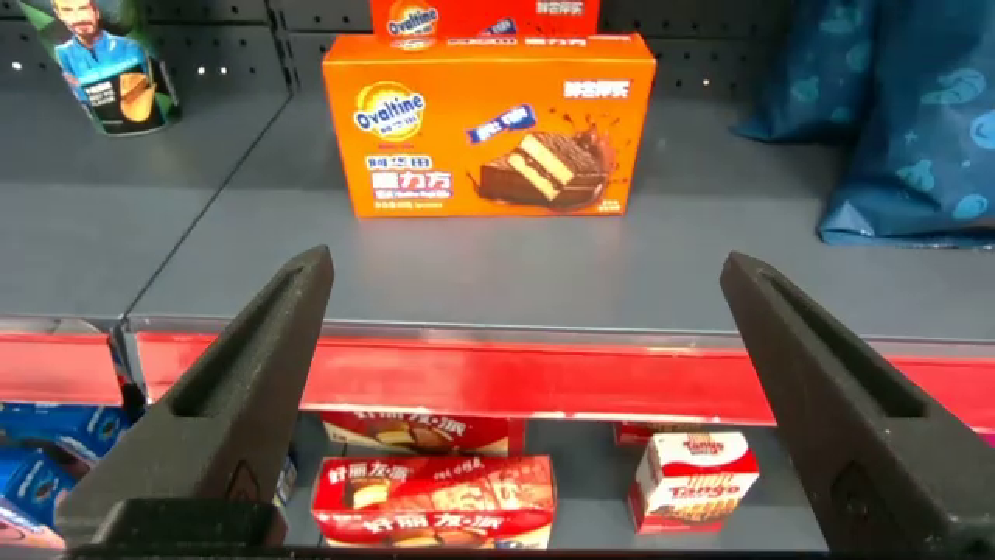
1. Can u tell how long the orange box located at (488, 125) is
6.9 inches
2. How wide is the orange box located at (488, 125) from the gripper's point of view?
4.1 inches
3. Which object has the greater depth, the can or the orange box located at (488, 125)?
the can
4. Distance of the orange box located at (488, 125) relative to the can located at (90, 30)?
12.2 inches
